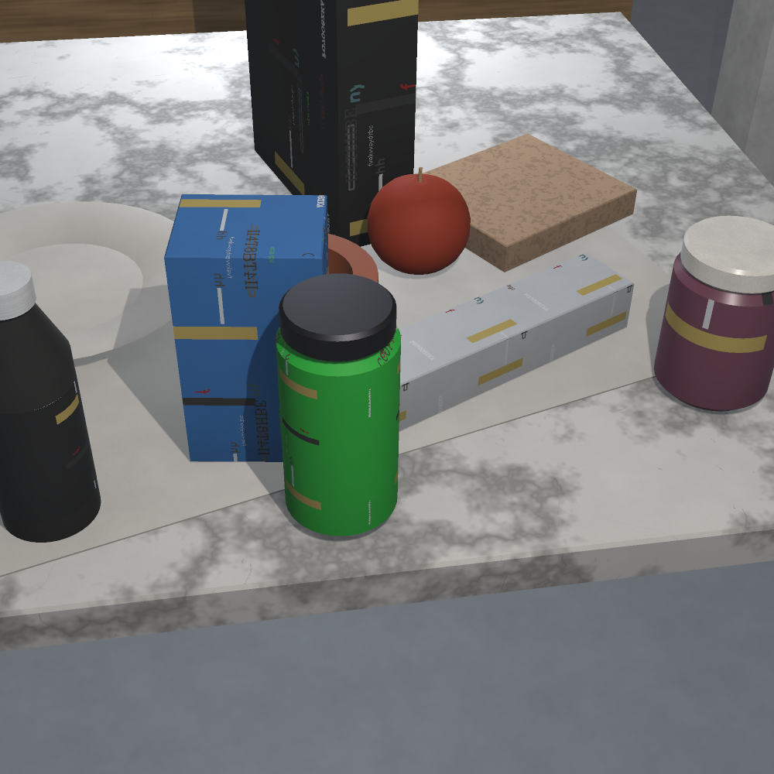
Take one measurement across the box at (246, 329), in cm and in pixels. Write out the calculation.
Real size ≈ 14.7 cm
Opposite edges: (246, 195), (246, 461)
Size in the image = 461 - 195 = 266 px
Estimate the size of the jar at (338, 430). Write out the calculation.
Real size ≈ 13.5 cm
Opposite edges: (338, 273), (338, 535)
Size in the image = 535 - 273 = 262 px
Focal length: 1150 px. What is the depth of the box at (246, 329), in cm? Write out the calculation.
Depth = focal length × real size / size in the image = 1150 × 14.7 / 266 = 63.6 cm
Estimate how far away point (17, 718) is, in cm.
151.5
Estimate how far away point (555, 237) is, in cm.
81.4
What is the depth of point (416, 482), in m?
0.632
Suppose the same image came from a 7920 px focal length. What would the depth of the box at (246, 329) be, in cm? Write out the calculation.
Depth = focal length × real size / size in the image = 7920 × 14.7 / 266 = 437.7 cm
